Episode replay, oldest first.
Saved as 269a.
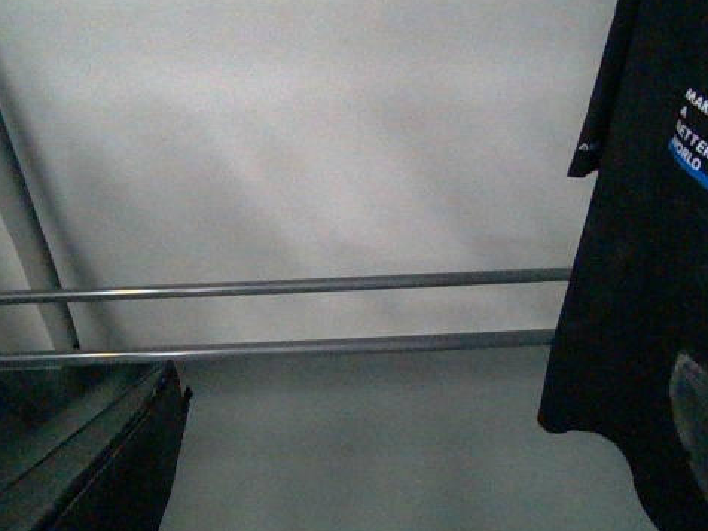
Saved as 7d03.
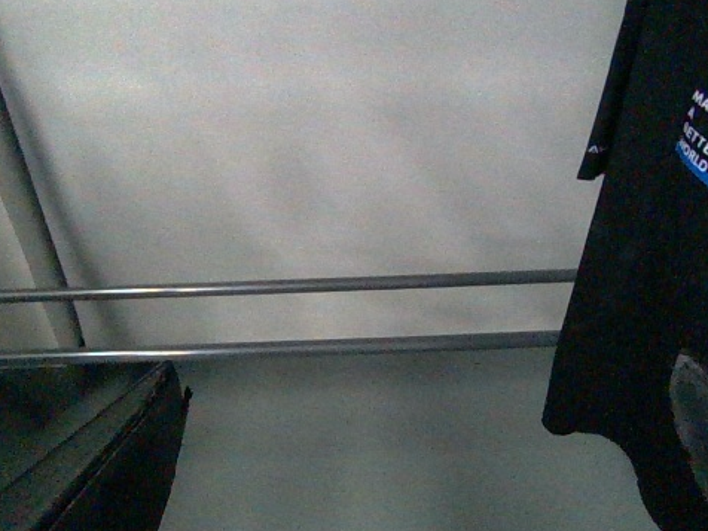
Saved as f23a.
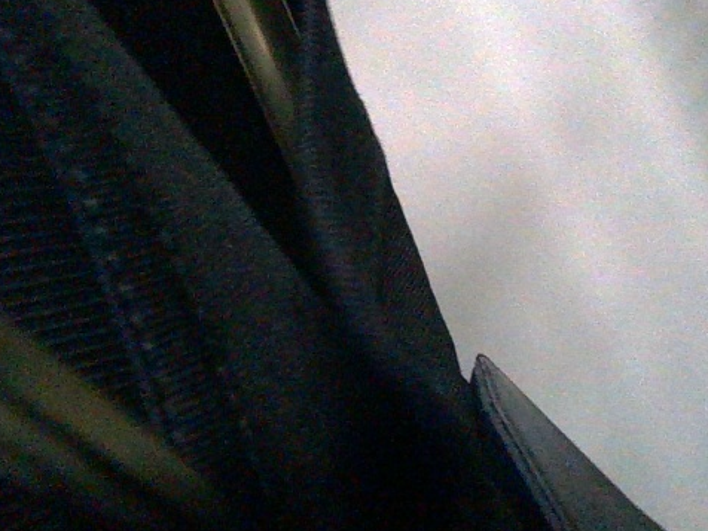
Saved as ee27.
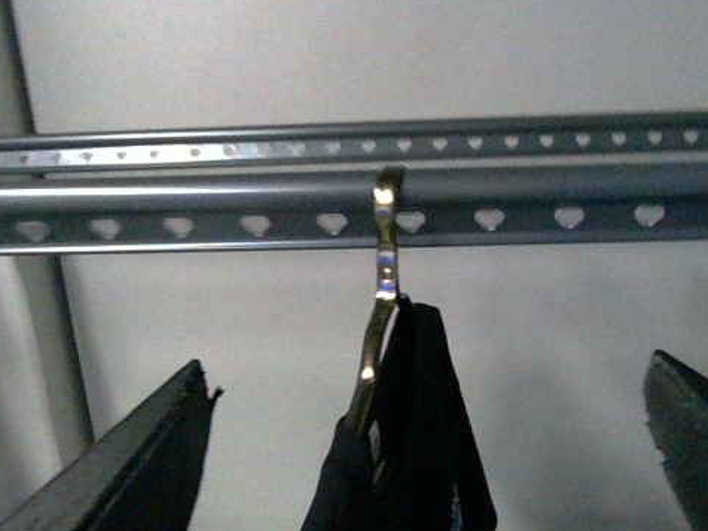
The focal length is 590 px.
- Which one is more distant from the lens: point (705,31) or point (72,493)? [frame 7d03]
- Point (705,31), by depth.
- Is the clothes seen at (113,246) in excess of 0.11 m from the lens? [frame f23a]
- No
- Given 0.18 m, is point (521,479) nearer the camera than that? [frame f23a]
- Yes
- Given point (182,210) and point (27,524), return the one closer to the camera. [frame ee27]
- Point (27,524), I think.
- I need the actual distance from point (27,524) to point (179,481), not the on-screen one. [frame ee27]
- Around 0.028 m, point to point.
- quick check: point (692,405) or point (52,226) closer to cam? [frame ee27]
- Point (692,405), by the look of it.
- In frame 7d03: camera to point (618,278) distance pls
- It's roughly 0.782 m from the lens.
